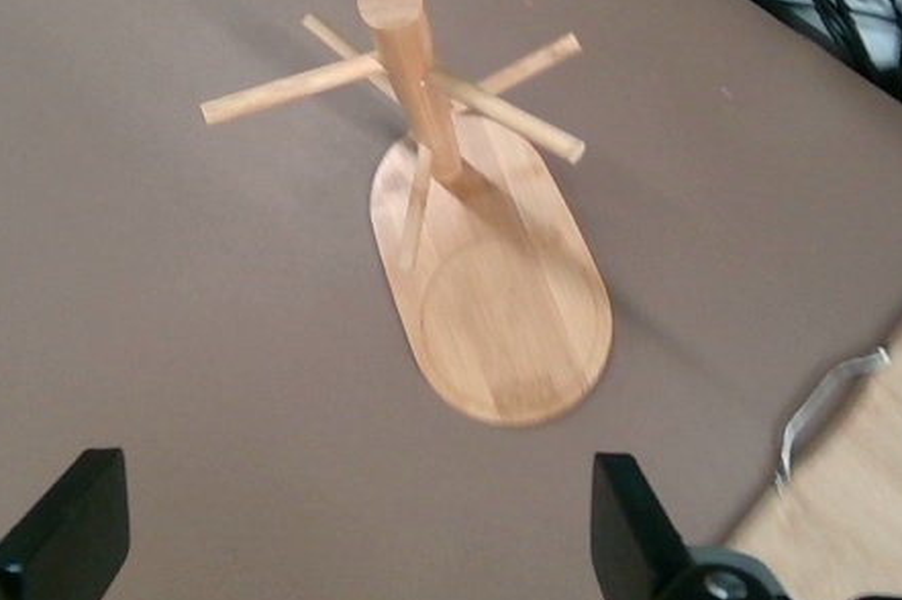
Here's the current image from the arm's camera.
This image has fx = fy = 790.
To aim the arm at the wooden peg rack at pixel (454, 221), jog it 4.2 centimeters to the right and 1.2 centimeters up.
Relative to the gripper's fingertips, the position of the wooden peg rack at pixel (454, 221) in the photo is higher.
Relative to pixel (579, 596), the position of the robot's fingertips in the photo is higher.
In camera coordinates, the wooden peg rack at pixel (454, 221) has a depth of 55.4 centimeters.
